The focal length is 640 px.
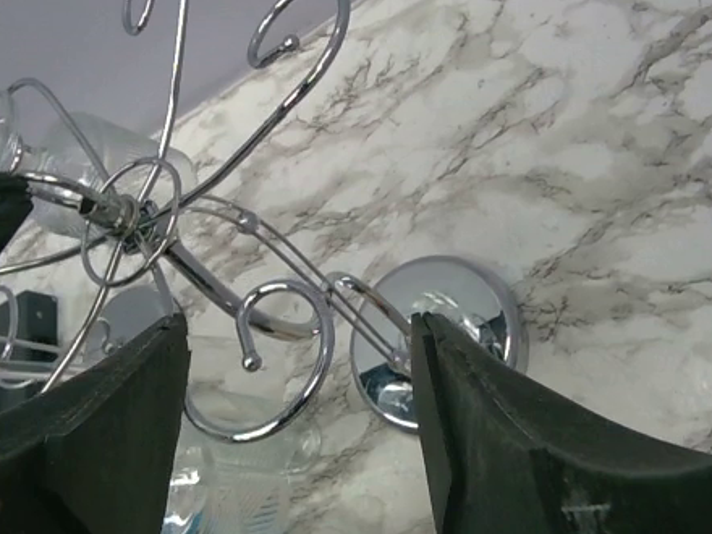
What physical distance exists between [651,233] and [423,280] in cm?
17.2

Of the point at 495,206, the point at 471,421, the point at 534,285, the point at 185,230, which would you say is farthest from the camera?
the point at 185,230

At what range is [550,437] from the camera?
0.08 meters

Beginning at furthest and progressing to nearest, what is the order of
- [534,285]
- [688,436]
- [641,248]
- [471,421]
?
[534,285] → [641,248] → [688,436] → [471,421]

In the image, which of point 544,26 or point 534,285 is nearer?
point 534,285

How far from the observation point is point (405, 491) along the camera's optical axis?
1.658ft

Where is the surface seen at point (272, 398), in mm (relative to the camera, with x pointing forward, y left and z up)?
(582, 77, -120)

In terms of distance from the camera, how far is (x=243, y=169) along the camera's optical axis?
0.69 metres

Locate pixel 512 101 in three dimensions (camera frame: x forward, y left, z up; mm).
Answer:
(544, -133, 142)

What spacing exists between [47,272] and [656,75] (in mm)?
740

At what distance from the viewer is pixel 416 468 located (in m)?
0.51

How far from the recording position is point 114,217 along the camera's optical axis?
257mm

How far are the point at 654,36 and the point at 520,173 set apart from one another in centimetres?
14.6

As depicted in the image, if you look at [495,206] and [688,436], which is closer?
[688,436]

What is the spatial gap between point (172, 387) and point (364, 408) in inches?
16.73

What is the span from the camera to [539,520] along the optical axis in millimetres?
64

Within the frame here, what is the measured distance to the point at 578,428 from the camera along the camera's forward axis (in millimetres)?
82

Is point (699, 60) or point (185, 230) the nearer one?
point (699, 60)

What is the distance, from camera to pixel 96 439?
8.9 centimetres

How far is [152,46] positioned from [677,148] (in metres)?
0.52

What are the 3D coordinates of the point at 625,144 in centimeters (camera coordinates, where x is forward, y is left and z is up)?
(48.7, -20.4, 9.3)

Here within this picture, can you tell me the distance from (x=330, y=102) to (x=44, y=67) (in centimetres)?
31.3

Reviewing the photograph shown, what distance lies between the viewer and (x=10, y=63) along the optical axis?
25.30 inches
